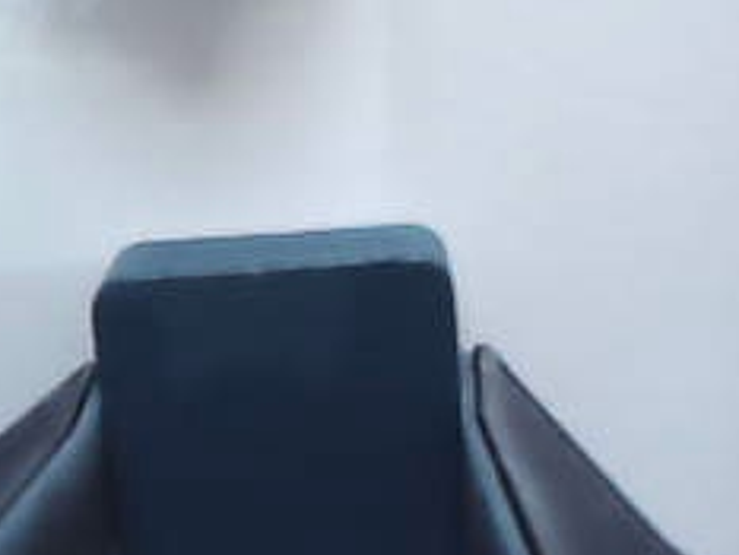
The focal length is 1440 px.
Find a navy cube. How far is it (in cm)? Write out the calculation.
Position in the image: (280, 369)
Edges: (106, 430), (458, 406)
Apparent size = sqrt((458 - 106)^2 + (430 - 406)^2) = 353 px
Physical size ≈ 2.9 cm
Depth = focal length * physical size / apparent size = 1440 * 2.9 / 353 = 11.8 cm
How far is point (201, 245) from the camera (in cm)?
13.1
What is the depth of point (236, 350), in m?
0.117
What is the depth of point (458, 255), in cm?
14.5
